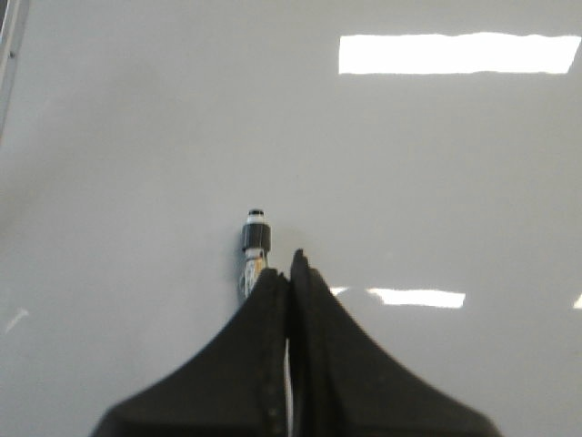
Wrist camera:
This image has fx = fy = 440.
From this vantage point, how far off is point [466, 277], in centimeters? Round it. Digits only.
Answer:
39
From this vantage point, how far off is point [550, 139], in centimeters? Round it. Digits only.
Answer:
43
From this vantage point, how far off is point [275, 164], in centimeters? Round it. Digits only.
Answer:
42
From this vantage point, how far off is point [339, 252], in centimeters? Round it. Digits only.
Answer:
39
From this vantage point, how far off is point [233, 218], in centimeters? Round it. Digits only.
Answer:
40
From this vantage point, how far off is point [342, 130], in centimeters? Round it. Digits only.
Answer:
43
